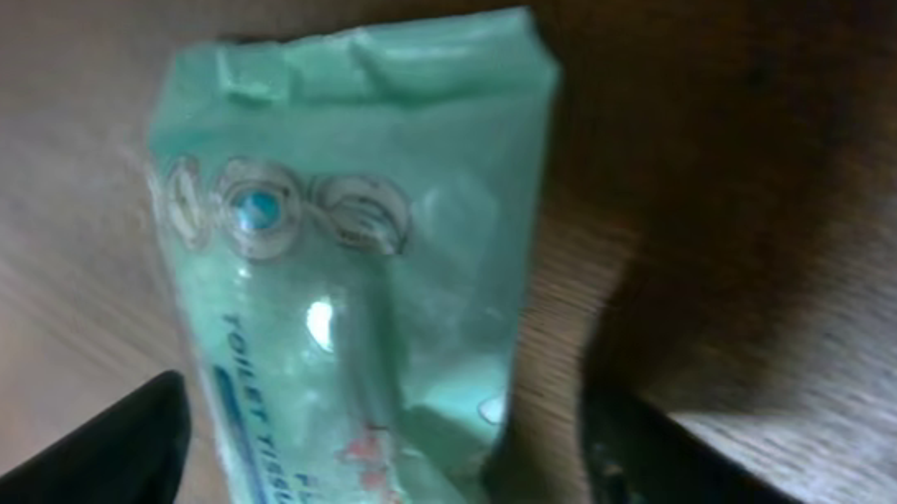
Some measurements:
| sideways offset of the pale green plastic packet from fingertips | Left by 0.5 cm. |
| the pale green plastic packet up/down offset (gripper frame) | Up by 4.8 cm. |
